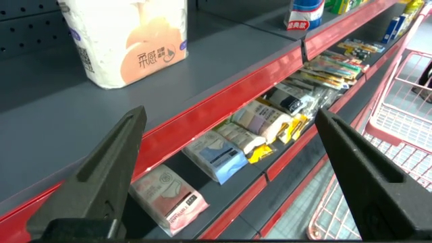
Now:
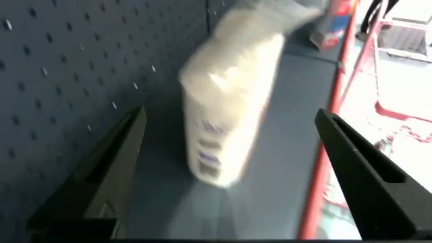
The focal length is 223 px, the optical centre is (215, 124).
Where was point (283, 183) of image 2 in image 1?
[153, 100]
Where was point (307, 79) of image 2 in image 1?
[251, 45]
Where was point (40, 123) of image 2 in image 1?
out of view
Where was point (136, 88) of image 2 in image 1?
hidden
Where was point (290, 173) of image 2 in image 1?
[165, 95]
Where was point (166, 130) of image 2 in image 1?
hidden
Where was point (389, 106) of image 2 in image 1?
[381, 126]
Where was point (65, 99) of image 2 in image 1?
out of view
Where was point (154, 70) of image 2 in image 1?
hidden
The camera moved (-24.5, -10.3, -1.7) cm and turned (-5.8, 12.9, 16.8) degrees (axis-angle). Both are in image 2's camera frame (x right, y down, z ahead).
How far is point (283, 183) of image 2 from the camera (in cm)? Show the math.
Match in image 1: (153, 100)
Lens distortion: small
With the camera's turn undone = (153, 100) rotated by (5.8, -12.9, -16.8) degrees = (85, 103)
Shift in x = 85 - 283 = -198 px
Pixels from centre = 85 - 215 = -130 px
Depth = (focal length * move right - pixels from centre * move ahead) / shift = (223 * (-24.5) - (-130) * (-1.7)) / (-198) = (-5463.5 - 221) / (-198) = -5684.5 / (-198) = 28.7 cm
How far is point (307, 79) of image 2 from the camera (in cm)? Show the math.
Match in image 1: (251, 45)
Lens distortion: small
With the camera's turn undone = (251, 45) rotated by (5.8, -12.9, -16.8) degrees = (173, 19)
Shift in x = 173 - 307 = -134 px
Pixels from centre = 173 - 215 = -42 px
Depth = (focal length * move right - pixels from centre * move ahead) / shift = (223 * (-24.5) - (-42) * (-1.7)) / (-134) = (-5463.5 - 71.4) / (-134) = -5534.9 / (-134) = 41.3 cm
